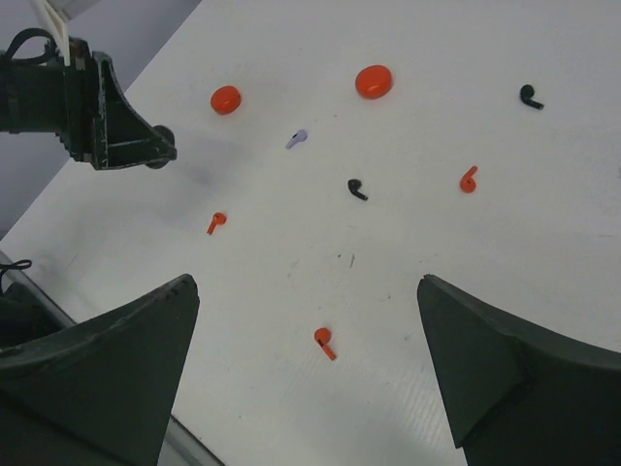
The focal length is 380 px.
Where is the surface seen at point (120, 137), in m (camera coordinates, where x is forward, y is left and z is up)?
(0.356, 0.181, 0.093)

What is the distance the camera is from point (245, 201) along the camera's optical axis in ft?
1.633

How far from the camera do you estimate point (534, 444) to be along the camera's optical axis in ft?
0.243

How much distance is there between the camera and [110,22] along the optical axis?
764mm

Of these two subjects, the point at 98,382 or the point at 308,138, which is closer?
the point at 98,382

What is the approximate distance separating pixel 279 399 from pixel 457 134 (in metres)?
0.344

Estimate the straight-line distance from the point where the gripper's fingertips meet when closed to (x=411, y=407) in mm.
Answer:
234

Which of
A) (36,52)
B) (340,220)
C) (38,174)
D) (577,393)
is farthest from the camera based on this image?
(38,174)

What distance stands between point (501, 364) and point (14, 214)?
3.015 feet

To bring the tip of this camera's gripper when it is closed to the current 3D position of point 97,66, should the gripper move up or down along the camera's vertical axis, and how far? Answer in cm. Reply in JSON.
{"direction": "up", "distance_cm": 15.8}

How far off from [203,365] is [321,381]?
0.139m

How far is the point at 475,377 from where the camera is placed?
98 millimetres

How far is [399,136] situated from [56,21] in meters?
0.352

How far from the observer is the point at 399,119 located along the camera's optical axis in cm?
46.9

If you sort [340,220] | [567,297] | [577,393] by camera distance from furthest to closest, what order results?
[340,220]
[567,297]
[577,393]

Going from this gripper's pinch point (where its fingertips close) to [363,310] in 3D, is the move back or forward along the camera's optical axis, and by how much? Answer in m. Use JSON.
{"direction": "forward", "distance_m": 0.227}

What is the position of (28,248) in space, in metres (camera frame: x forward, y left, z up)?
(0.627, 0.475, -0.021)

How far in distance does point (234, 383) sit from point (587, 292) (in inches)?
13.31

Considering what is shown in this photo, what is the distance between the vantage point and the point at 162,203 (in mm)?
554

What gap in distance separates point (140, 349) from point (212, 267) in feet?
1.240

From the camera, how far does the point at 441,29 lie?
514 millimetres

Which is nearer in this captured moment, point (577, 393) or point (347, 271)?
point (577, 393)

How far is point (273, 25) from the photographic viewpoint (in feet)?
2.181

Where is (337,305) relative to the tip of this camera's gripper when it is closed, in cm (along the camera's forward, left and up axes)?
(23.9, -2.7, -5.4)

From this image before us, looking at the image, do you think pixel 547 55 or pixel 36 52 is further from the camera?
pixel 36 52

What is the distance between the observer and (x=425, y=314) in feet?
0.456

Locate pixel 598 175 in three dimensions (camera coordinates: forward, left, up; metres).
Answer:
(0.354, -0.272, 0.057)
